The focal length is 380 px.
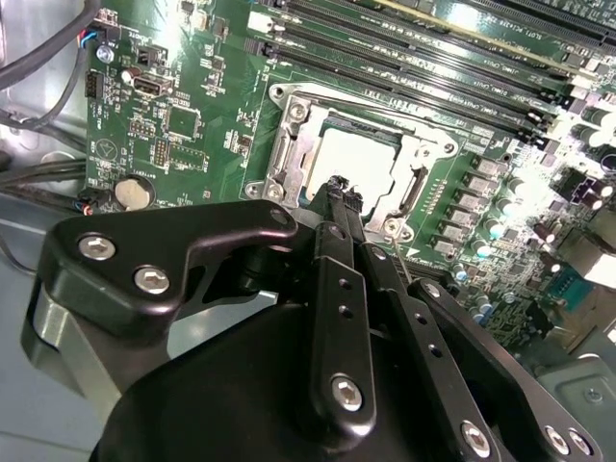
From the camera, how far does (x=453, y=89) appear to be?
0.186 metres

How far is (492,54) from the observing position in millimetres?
177

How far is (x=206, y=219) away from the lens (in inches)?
3.77

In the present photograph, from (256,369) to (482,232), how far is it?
0.193 m

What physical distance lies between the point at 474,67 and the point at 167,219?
0.536 feet

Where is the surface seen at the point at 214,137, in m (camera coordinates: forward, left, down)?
(0.206, 0.050, -0.050)

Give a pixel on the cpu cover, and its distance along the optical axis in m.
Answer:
(290, 144), 0.199 m

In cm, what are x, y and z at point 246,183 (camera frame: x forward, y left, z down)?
(21.7, 3.4, -2.6)

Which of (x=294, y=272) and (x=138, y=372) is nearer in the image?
(x=138, y=372)

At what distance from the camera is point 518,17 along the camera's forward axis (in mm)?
170

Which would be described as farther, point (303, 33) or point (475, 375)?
point (303, 33)

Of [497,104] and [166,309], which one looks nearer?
[166,309]

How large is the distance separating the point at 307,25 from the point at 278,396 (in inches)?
6.45

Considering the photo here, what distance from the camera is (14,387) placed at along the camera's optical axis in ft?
0.485

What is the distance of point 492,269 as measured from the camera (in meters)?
0.237

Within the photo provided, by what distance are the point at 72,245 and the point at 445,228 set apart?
0.193 metres

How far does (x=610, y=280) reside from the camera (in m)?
0.202

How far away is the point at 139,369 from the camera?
0.216ft
